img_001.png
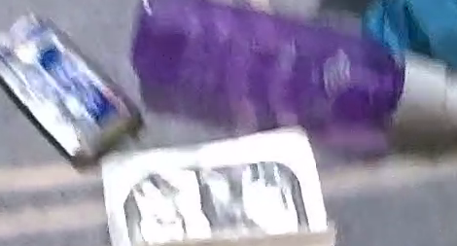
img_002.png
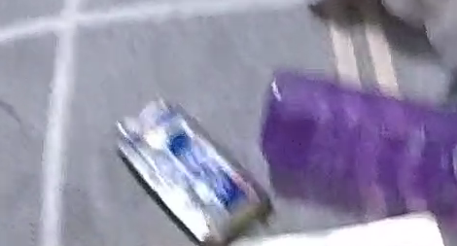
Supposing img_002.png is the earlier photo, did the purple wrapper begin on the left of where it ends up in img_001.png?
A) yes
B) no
B)
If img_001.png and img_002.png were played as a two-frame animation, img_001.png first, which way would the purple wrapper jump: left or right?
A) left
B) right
B)
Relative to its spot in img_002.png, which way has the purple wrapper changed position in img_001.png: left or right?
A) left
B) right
A)
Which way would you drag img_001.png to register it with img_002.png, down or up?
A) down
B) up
A)
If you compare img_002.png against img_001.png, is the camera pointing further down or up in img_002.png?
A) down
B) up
B)
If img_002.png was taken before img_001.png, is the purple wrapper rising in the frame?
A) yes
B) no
A)
